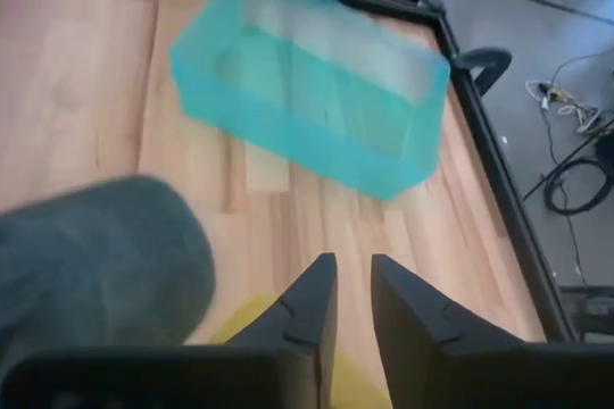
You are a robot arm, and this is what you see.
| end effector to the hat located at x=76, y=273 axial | 9.4 centimeters |
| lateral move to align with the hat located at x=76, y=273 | 15.8 centimeters left |
